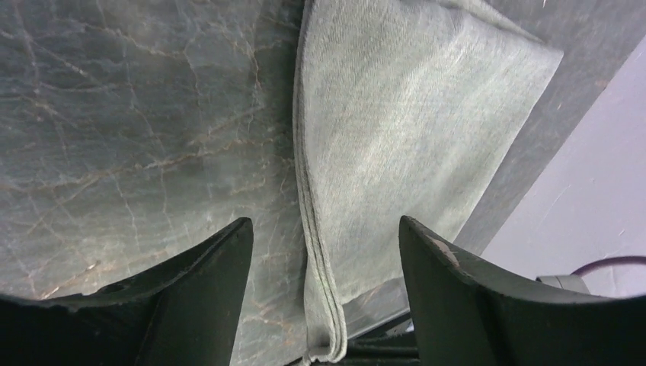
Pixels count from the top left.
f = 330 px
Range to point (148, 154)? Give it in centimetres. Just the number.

12.3

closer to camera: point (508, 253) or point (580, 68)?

point (580, 68)

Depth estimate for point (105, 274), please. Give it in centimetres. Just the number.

14.1

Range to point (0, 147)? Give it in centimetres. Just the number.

9.5

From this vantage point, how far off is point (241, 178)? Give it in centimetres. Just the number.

15.7

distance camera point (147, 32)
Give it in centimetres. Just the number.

10.1

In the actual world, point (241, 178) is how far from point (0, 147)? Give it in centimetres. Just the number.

8.2

